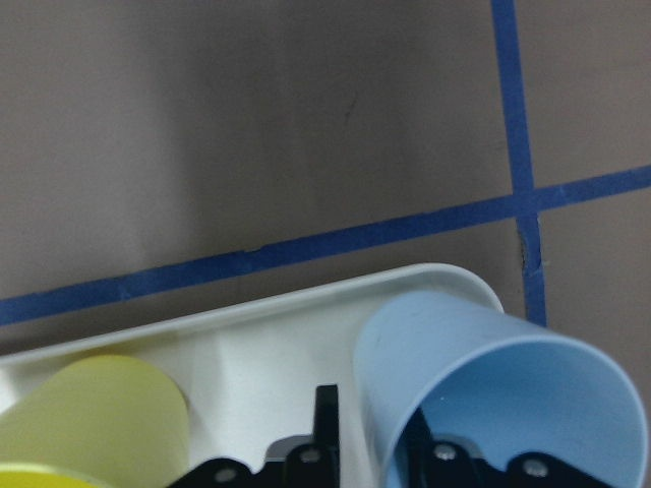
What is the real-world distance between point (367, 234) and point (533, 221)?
75 millimetres

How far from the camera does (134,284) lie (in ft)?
0.599

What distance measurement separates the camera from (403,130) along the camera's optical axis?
0.189 meters

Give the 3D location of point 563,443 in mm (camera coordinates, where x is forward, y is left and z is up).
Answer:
(172, -86, -72)

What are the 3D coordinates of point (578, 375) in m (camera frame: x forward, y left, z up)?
(0.172, -0.091, -0.047)

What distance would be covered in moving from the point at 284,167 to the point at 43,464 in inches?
4.77

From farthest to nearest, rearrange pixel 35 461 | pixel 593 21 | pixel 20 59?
1. pixel 593 21
2. pixel 20 59
3. pixel 35 461

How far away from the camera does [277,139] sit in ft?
0.597

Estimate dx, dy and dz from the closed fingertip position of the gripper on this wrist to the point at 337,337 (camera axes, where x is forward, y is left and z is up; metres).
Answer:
(0.038, 0.009, 0.019)

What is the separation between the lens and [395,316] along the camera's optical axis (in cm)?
18.6

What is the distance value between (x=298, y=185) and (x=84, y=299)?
0.093 metres

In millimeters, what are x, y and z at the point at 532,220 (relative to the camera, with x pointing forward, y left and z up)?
(206, -89, 11)

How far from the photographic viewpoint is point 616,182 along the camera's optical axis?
210mm

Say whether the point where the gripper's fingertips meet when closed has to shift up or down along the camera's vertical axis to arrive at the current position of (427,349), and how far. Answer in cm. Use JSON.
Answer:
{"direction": "up", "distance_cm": 2.3}

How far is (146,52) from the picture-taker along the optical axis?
0.169 metres

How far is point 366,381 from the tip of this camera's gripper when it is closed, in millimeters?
12

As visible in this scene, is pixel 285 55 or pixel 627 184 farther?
pixel 627 184

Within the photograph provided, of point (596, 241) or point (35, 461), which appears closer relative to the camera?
point (35, 461)

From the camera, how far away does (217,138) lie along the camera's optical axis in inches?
7.01

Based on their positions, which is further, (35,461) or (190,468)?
(190,468)

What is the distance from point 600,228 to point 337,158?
4.92 inches

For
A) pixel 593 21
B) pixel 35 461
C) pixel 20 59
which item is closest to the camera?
pixel 35 461

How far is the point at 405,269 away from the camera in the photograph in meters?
0.196

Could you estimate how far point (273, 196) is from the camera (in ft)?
0.608

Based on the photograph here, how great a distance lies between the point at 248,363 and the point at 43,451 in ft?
0.279

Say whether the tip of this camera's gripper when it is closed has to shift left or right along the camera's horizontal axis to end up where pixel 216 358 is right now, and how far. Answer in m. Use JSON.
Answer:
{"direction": "left", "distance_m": 0.058}
